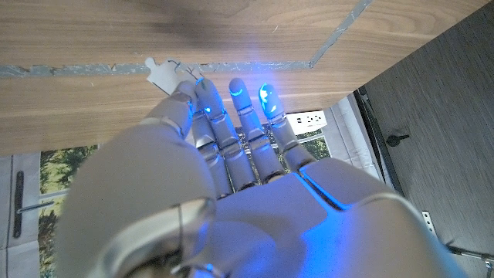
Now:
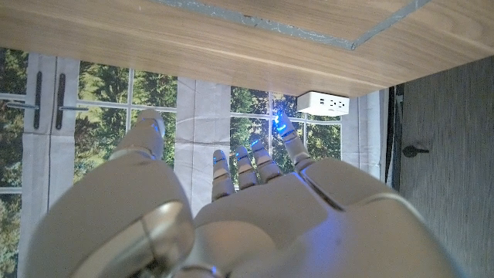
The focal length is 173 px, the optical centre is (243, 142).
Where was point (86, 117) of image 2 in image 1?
[51, 212]
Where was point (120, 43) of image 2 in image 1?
[80, 123]
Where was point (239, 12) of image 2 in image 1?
[195, 63]
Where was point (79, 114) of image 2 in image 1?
[42, 211]
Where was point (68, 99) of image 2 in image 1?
[28, 198]
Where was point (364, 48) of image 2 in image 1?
[321, 63]
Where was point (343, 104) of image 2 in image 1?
[319, 117]
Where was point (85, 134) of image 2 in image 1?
[52, 233]
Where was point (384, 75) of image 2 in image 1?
[347, 81]
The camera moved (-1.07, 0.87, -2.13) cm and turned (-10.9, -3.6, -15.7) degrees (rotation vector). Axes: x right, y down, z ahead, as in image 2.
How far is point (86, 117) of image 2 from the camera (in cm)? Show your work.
In image 1: (51, 212)
Lens distortion: small, but non-square pixels can throw off triangulation
Estimated depth ≈ 43.0 cm
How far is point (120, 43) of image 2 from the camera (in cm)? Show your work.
In image 1: (80, 123)
Lens distortion: small, but non-square pixels can throw off triangulation
Estimated depth ≈ 33.8 cm
